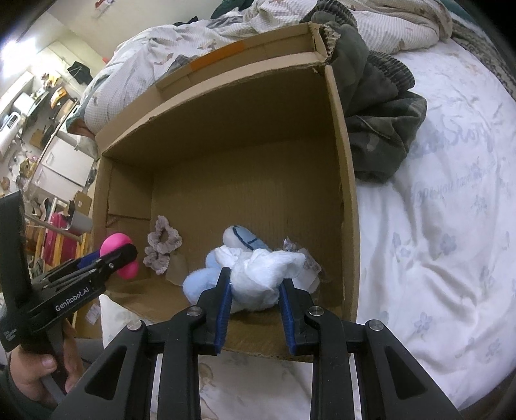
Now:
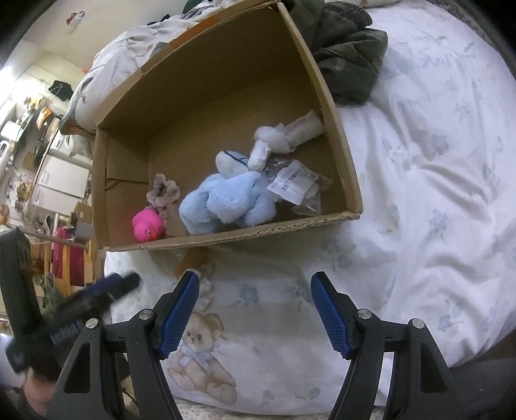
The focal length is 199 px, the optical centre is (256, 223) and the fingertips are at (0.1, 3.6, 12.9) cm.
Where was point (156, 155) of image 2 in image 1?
[161, 194]
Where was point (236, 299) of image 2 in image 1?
[228, 358]
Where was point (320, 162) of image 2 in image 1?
[327, 254]
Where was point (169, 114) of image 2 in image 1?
[179, 155]
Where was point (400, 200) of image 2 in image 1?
[393, 307]
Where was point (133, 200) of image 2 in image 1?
[133, 240]
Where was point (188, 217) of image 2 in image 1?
[193, 300]
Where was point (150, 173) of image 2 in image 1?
[153, 211]
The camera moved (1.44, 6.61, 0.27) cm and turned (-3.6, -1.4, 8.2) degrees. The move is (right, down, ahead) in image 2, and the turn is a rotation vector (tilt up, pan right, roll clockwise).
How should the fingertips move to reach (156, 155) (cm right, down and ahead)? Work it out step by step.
Same point in image 1: (161, 194)
Lens distortion: too large to triangulate
Estimated depth: about 27.7 cm
Right of the camera: about -16.1 cm
Down from the camera: about -11.0 cm
Offset = (right, down, depth) - fingertips = (-16.1, -11.0, 27.7) - (0.1, 3.6, 12.9) = (-16.2, -14.6, 14.8) cm
Between the fingers? no
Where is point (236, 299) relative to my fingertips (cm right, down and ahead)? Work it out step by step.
Same point in image 1: (228, 358)
Lens distortion: too large to triangulate
Estimated depth: about 19.4 cm
Right of the camera: about -2.1 cm
Down from the camera: about 7.8 cm
Offset = (right, down, depth) - fingertips = (-2.1, 7.8, 19.4) - (0.1, 3.6, 12.9) = (-2.2, 4.2, 6.5) cm
Between the fingers? no
